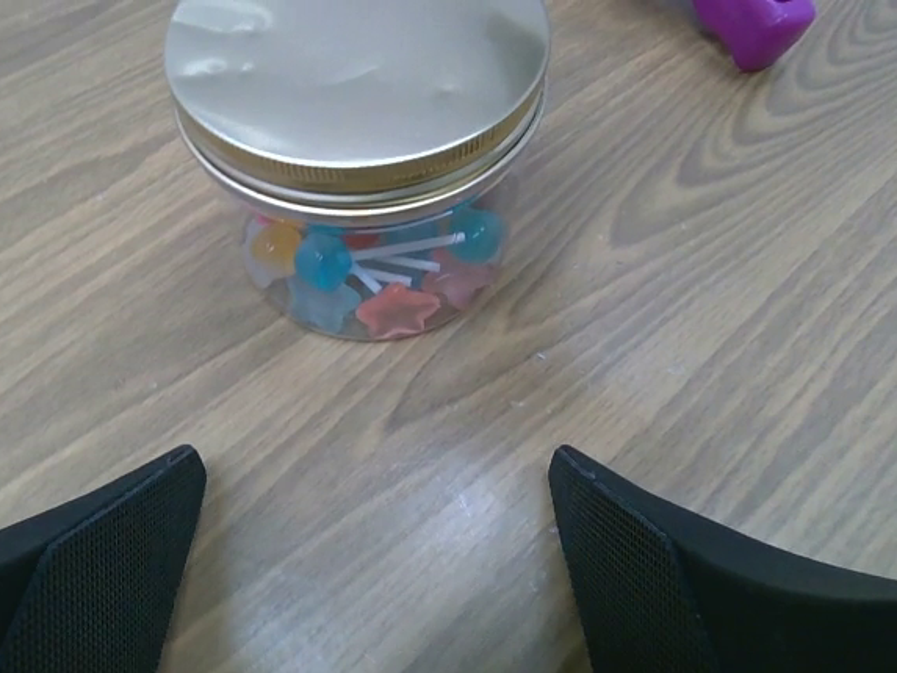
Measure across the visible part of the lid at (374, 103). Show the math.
Physical size ≈ 7.3 cm
Edges: (176, 103), (540, 103)
Size in the image = 540 - 176 = 364 px
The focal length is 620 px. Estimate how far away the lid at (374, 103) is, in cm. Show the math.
Distance from the camera = focal length × physical size / size in the image = 620 × 7.3 / 364 = 12.4 cm
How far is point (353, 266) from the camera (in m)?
0.147
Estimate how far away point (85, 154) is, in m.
0.204
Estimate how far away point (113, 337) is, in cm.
17.2
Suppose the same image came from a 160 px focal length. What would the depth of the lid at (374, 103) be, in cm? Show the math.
Distance from the camera = focal length × physical size / size in the image = 160 × 7.3 / 364 = 3.2 cm
